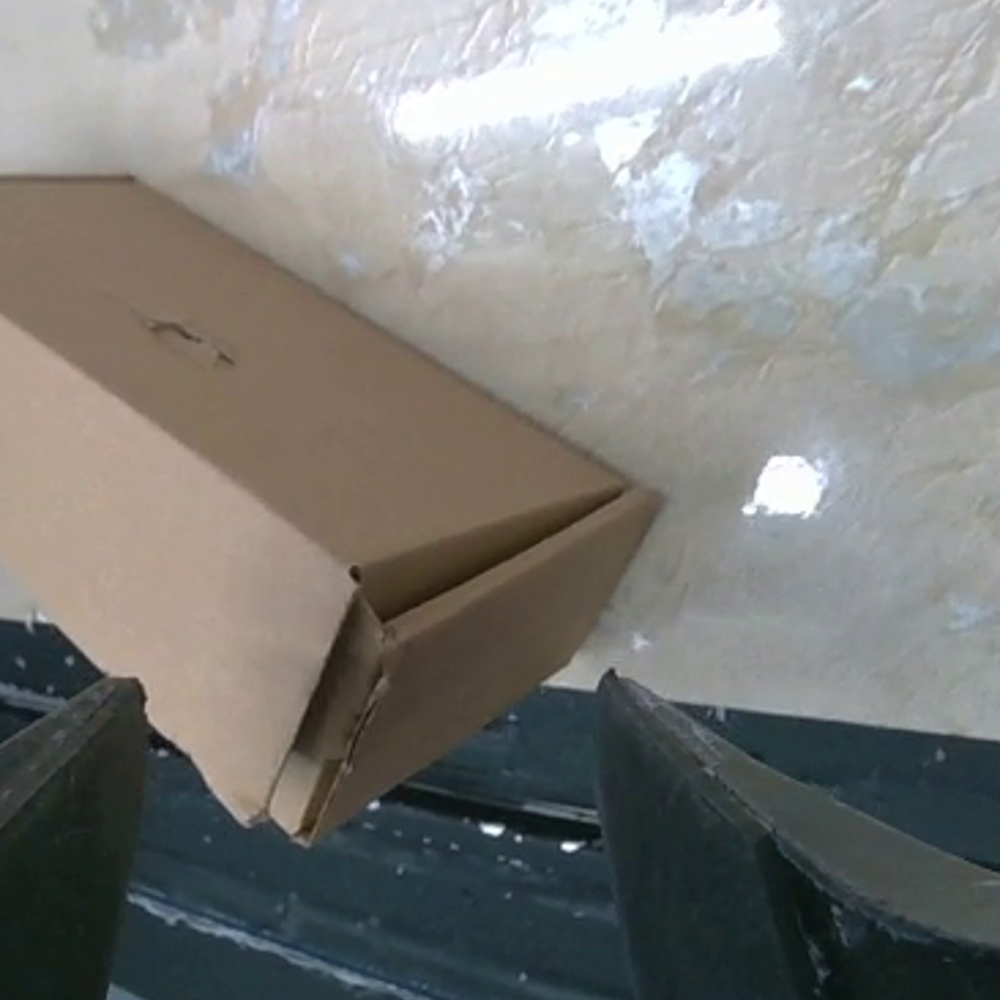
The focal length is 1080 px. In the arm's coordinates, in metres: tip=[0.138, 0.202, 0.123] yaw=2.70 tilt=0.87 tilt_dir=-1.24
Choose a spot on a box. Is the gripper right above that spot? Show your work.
Box: pixel (337, 556)
Where the gripper would land: (702, 533)
Offset right in the image ≈ -0.014 m
Offset up in the image ≈ 0.016 m, ignoring height (the point only appears below the landing spot because of the viewpoint)
Image right, in the arm's axes = (cos(yaw), sin(yaw)) = (cos(2.70), sin(2.70)) = (-0.904, 0.427)
Image up, in the arm's axes = (-sin(yaw), cos(yaw)) = (-0.427, -0.904)
Move = offset right × image right + offset up × image up = -0.014 × (-0.904, 0.427) + 0.016 × (-0.427, -0.904) = (0.006, -0.020) m
Target = tip + move = (0.138, 0.202) + (0.006, -0.020) = (0.144, 0.182) m
Distance to move = √(0.006² + (-0.020)²) = 0.021 m
Lined up (within 0.02 m)? 0.021 ≥ 0.02, so no
